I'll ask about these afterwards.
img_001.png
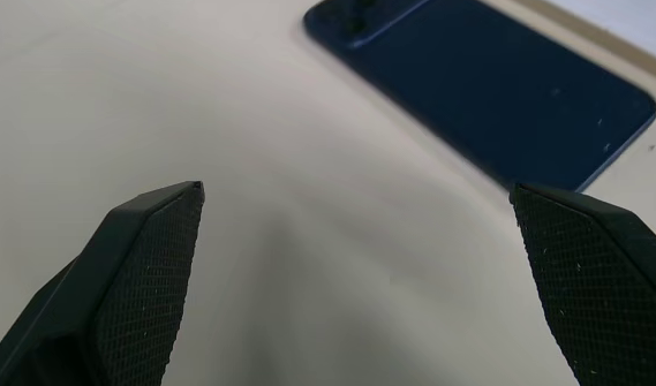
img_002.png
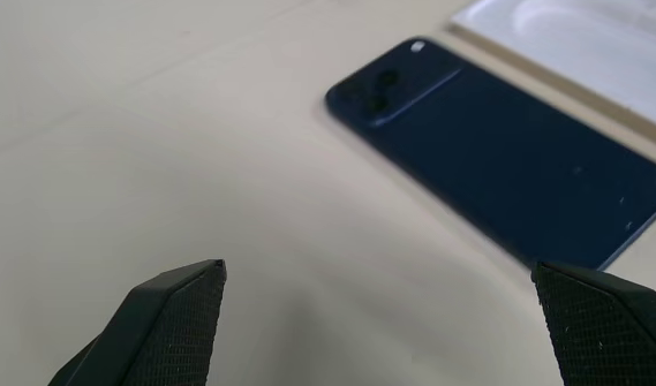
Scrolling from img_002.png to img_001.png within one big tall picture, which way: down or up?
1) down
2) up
1
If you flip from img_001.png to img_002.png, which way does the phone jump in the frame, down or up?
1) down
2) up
1
